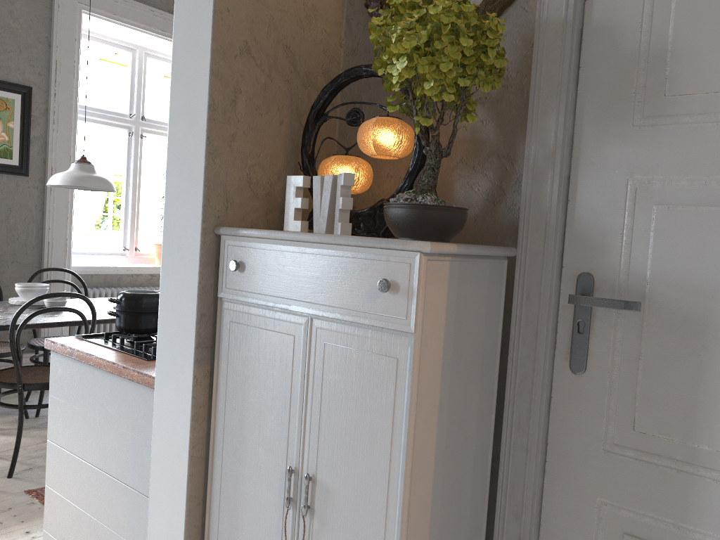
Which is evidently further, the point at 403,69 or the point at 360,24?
the point at 360,24

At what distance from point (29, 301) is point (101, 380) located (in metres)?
1.29

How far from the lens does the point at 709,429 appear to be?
4.06ft

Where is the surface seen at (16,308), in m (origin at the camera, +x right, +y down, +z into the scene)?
(-2.17, 0.22, 3.64)

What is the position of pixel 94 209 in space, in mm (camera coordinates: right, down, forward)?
(-4094, -852, 8721)

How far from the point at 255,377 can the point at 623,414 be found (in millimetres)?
841

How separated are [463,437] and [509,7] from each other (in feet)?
3.40

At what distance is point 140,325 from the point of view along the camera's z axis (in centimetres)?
220

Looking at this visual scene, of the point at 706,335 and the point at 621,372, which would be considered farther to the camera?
the point at 621,372

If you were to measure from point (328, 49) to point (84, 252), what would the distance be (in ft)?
13.2

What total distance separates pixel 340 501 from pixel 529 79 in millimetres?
1064

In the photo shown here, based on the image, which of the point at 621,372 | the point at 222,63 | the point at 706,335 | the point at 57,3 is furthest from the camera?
the point at 57,3

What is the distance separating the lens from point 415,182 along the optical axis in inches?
55.1

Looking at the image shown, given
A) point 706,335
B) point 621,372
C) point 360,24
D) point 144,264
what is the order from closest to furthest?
point 706,335, point 621,372, point 360,24, point 144,264

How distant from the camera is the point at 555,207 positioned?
4.61ft

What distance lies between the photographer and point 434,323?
123 cm

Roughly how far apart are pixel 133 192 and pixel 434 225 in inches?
184

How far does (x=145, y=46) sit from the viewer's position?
208 inches

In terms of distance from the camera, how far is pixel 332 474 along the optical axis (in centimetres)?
134

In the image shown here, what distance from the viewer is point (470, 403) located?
1.37 meters

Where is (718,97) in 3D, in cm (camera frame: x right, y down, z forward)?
(66, -34, 123)

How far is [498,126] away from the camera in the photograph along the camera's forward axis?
5.10ft

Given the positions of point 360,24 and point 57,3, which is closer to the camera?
point 360,24
